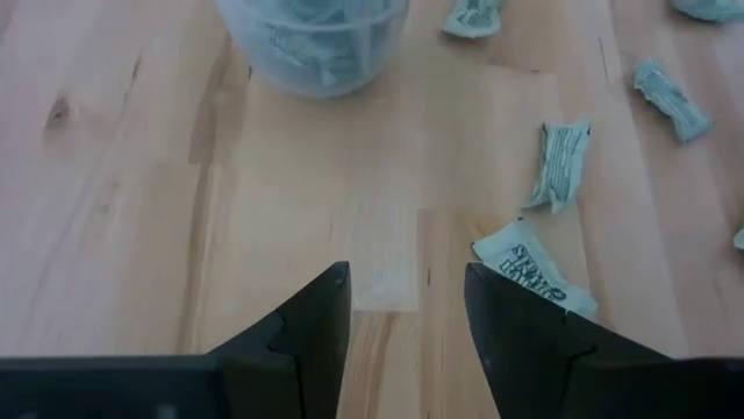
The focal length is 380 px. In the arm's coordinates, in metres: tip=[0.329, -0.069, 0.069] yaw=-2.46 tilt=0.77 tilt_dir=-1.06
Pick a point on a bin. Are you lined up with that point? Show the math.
Bin: pixel (310, 47)
Where the gripper would land if lowered vertically: (376, 312)
Error right in the picture ≈ -0.035 m
Error up in the picture ≈ 0.094 m
Picture right, in the arm's axes = (cos(yaw), sin(yaw)) = (cos(-2.46), sin(-2.46)) = (-0.777, -0.630)
Picture up, in the arm's axes = (-sin(yaw), cos(yaw)) = (0.630, -0.777)
Move = error right × picture right + error up × picture up = -0.035 × (-0.777, -0.630) + 0.094 × (0.630, -0.777) = (0.086, -0.051) m
New position = tip + move = (0.329, -0.069) + (0.086, -0.051) = (0.415, -0.120) m
Length of the move = √(0.086² + (-0.051)²) = 0.100 m
Lined up (within 0.02 m)? 0.100 ≥ 0.02, so no
